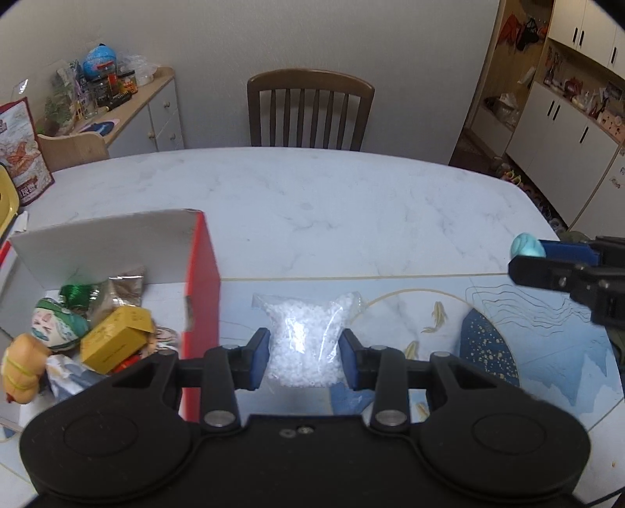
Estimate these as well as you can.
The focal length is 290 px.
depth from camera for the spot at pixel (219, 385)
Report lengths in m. 0.07
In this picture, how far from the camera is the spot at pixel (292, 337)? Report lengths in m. 0.14
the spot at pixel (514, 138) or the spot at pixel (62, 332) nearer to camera spot at pixel (62, 332)
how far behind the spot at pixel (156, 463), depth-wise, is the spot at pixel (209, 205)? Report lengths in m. 0.37
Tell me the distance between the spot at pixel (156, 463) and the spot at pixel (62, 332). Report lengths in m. 0.28
